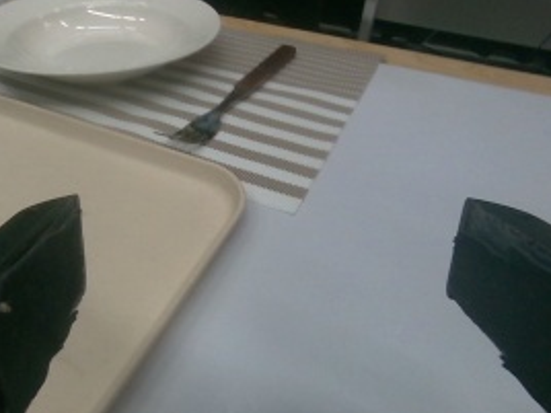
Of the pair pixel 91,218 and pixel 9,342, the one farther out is pixel 91,218.
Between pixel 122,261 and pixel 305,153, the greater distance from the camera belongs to pixel 305,153.
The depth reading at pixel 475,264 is 9 centimeters.
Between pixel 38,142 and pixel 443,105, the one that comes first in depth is pixel 38,142.
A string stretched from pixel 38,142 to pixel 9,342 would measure 26 centimeters.
